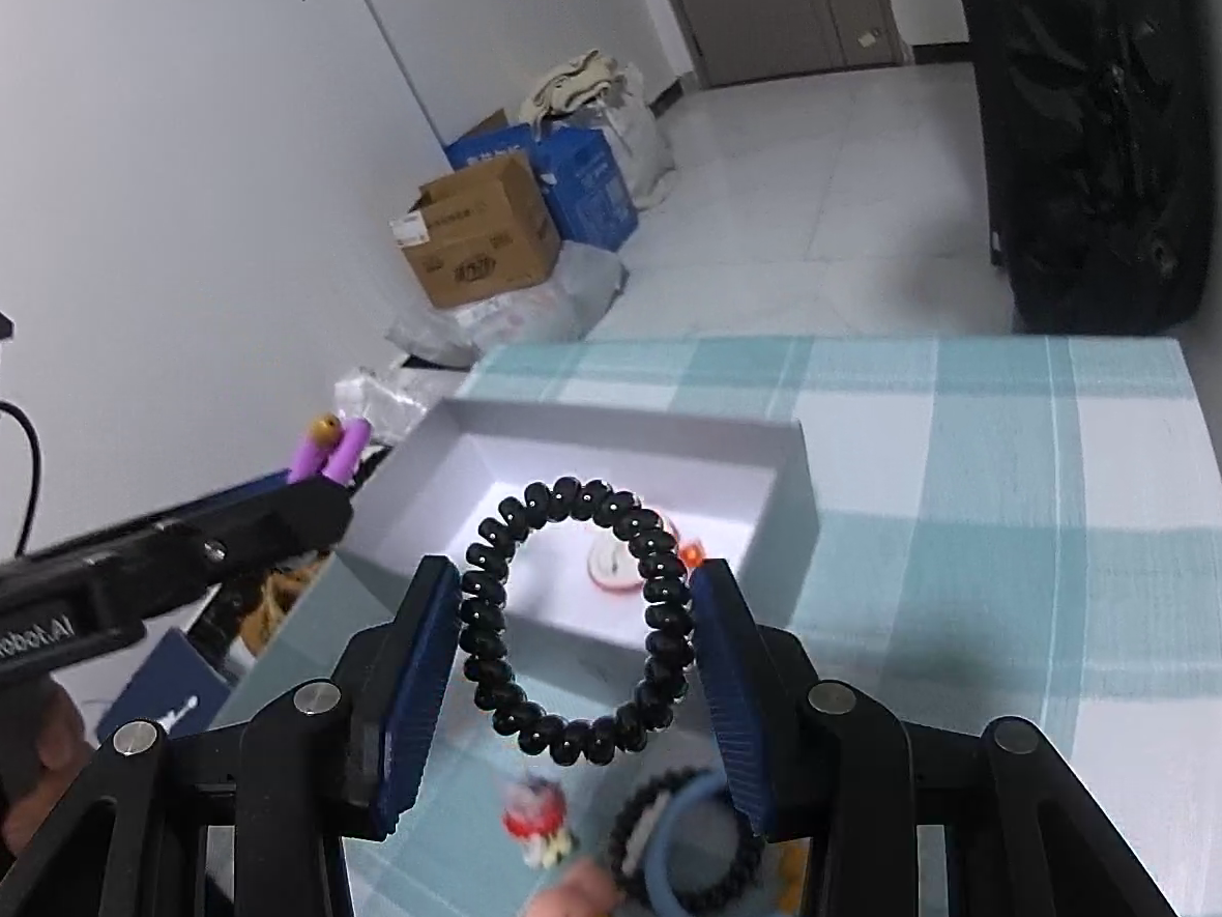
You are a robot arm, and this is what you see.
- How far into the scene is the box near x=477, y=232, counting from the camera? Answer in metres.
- 1.160 m.
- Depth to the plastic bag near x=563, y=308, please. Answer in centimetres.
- 118.8 cm.
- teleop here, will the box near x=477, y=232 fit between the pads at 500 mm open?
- Yes.
